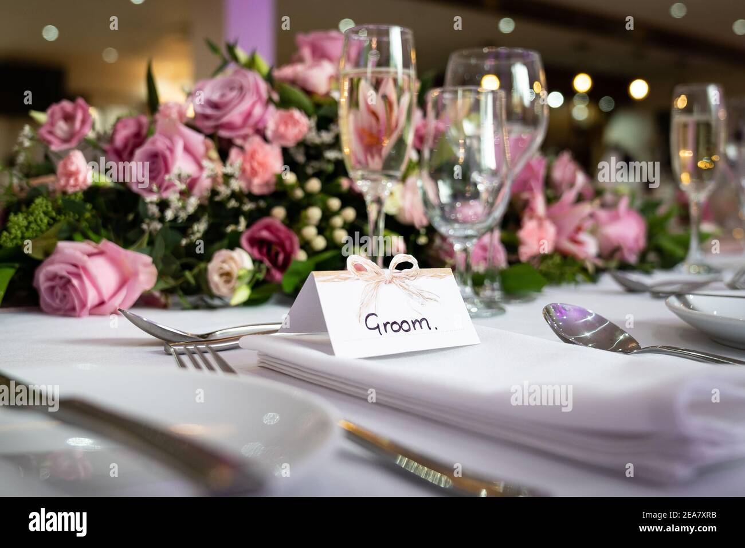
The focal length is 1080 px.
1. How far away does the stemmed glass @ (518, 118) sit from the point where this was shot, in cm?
It's 90.7 cm away.
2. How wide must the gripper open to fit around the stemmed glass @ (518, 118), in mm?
89 mm or so.
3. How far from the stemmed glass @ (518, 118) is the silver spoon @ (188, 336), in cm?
Somewhere around 39.3 cm.
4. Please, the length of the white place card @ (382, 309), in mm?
I'd guess 93 mm.
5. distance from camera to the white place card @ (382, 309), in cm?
I'd say 57.4 cm.
